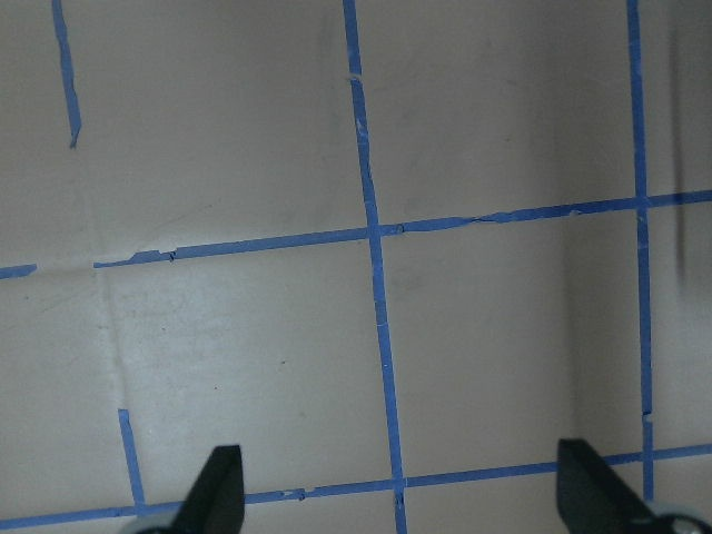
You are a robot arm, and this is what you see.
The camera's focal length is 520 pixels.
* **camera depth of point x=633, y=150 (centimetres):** 44.9
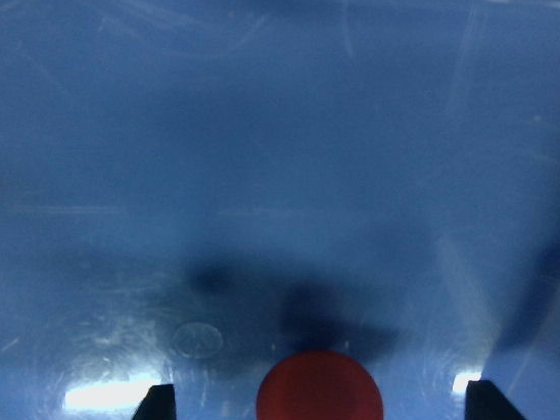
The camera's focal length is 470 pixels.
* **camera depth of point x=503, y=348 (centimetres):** 16.2
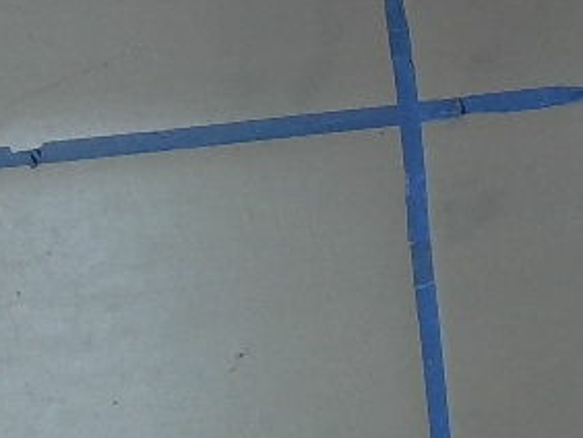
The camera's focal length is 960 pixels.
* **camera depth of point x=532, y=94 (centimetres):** 44.6
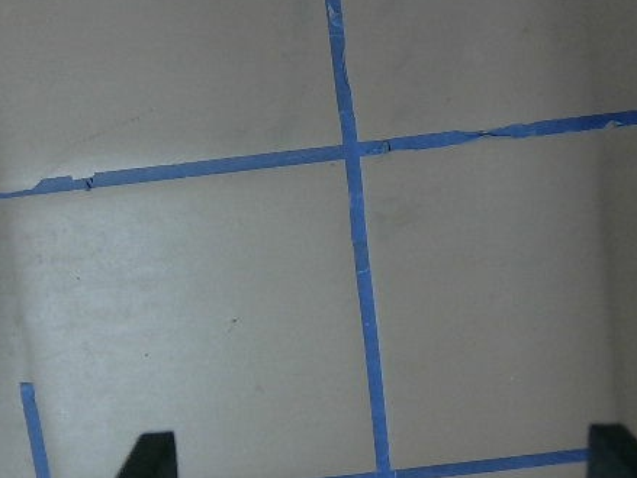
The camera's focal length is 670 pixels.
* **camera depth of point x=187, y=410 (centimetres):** 49.2
